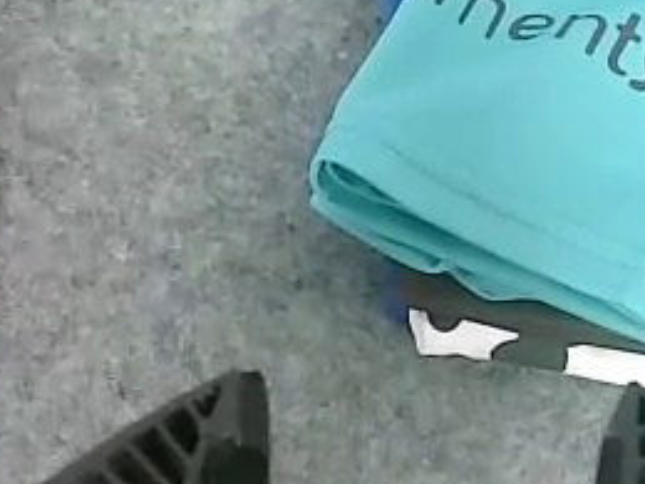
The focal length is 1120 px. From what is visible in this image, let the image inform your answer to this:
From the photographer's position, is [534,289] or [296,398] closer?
[534,289]

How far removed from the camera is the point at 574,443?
319 millimetres

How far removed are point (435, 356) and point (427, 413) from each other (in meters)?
0.016

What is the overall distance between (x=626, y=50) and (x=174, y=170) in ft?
0.418

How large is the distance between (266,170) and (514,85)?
0.258 feet

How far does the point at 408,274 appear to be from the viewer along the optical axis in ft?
0.965

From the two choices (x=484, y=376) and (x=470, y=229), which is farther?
(x=484, y=376)

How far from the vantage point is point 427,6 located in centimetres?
28.8

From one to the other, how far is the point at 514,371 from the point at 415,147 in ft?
0.280

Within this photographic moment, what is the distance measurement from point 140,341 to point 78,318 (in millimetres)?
18

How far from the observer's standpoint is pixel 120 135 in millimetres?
317

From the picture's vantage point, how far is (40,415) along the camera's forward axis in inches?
11.59

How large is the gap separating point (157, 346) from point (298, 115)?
79 millimetres

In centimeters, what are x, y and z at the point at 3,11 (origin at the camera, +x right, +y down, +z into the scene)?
(-9.1, -6.6, 32.0)

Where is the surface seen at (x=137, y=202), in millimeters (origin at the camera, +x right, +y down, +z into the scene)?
(-52, -11, 313)

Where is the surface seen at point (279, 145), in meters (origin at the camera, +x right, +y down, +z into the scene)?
(-0.013, -0.028, 0.325)

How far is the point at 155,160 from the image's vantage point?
31.7 cm

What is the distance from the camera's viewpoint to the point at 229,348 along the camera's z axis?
0.307 metres

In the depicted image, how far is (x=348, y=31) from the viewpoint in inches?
13.28

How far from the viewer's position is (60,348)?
299 millimetres

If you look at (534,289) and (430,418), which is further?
(430,418)
